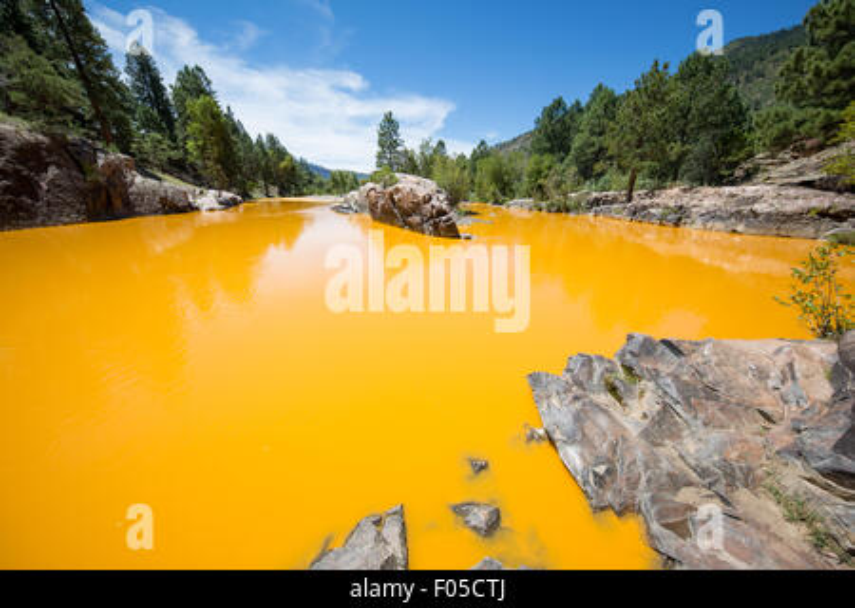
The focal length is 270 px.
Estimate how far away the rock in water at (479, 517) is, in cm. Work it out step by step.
Opposite edges: (450, 509), (501, 516)
True size ~ 36.1 cm
Size in pixels = sqrt((501 - 450)**2 + (516 - 509)**2) = 51 px
Depth = focal length * true size / size in pixels = 270 * 36.1 / 51 = 191.1 cm
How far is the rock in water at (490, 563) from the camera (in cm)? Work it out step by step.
Opposite edges: (470, 568), (506, 568)
True size ~ 21.6 cm
Size in pixels = 506 - 470 = 36 px
Depth = focal length * true size / size in pixels = 270 * 21.6 / 36 = 162.0 cm
